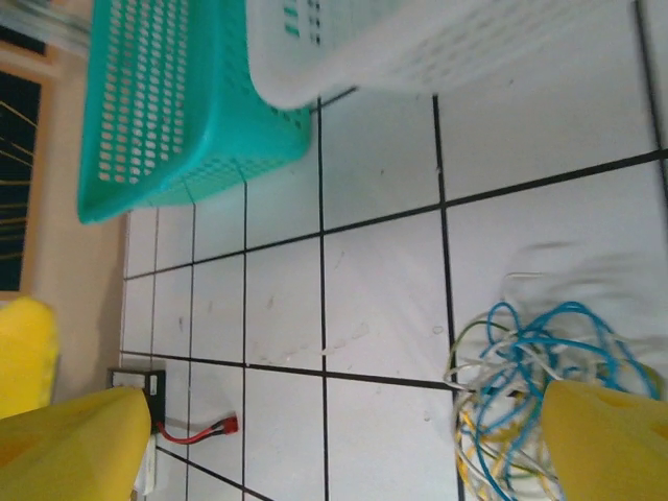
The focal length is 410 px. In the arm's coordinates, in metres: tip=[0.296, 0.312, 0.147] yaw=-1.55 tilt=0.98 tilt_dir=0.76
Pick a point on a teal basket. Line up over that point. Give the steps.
Teal basket: pixel (180, 129)
Spot straight below the gripper: (549, 370)
Gap right in the picture: about -0.347 m
Gap up in the picture: about 0.243 m
Picture right, in the arm's axes = (cos(yaw), sin(yaw)) = (cos(-1.55), sin(-1.55)) = (0.021, -1.000)
Picture up, in the arm's axes = (-sin(yaw), cos(yaw)) = (1.000, 0.021)
Move = gap right * picture right + gap up * picture up = -0.347 * (0.021, -1.000) + 0.243 * (1.000, 0.021) = (0.236, 0.352) m
New position = tip + move = (0.296, 0.312) + (0.236, 0.352) = (0.532, 0.664) m
Distance to move = sqrt(0.236^2 + 0.352^2) = 0.424 m
Lined up already (within 0.02 m)? 0.424 >= 0.02, so no
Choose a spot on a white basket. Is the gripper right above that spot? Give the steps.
White basket: pixel (311, 47)
Spot straight below the gripper: (549, 370)
Gap right in the picture: about -0.066 m
Gap up in the picture: about 0.156 m
Picture right, in the arm's axes = (cos(yaw), sin(yaw)) = (cos(-1.55), sin(-1.55)) = (0.021, -1.000)
Picture up, in the arm's axes = (-sin(yaw), cos(yaw)) = (1.000, 0.021)
Move = gap right * picture right + gap up * picture up = -0.066 * (0.021, -1.000) + 0.156 * (1.000, 0.021) = (0.155, 0.069) m
New position = tip + move = (0.296, 0.312) + (0.155, 0.069) = (0.451, 0.381) m
Distance to move = sqrt(0.155^2 + 0.069^2) = 0.170 m
Lined up (within 0.02 m)? 0.170 >= 0.02, so no
